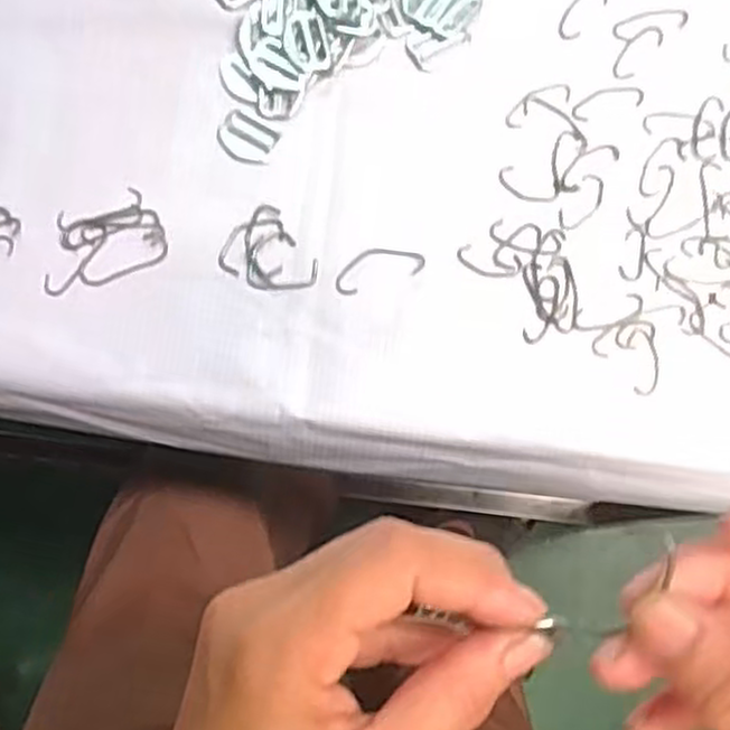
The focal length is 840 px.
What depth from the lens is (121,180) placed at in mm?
432

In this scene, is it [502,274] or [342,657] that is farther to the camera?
[502,274]

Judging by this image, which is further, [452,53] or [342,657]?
[452,53]

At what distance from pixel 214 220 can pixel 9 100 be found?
12.9cm

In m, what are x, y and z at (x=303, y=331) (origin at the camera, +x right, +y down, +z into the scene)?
(-0.030, -0.016, 0.419)

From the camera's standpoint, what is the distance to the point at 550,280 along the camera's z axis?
429mm

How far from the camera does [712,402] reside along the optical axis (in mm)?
417

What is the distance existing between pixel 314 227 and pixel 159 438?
13.3cm

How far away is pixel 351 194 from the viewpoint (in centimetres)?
43.4

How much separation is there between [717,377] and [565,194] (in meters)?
0.118

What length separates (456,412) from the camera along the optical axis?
413mm

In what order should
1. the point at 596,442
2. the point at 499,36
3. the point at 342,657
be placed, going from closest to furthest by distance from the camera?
the point at 342,657 → the point at 596,442 → the point at 499,36

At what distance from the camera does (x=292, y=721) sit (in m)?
0.193

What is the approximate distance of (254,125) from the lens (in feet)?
1.445

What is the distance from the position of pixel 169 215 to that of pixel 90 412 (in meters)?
0.108

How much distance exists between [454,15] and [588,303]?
0.171 metres

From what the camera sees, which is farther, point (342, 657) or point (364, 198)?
point (364, 198)

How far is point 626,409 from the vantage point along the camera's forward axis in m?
0.416

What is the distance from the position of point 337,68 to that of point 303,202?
7.5cm

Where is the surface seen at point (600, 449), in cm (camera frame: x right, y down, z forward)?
(11.4, 4.1, 41.4)

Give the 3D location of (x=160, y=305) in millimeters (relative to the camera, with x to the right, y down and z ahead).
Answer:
(-102, -30, 419)

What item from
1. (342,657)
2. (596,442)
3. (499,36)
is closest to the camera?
(342,657)

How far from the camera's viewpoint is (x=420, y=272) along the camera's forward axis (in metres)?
0.427
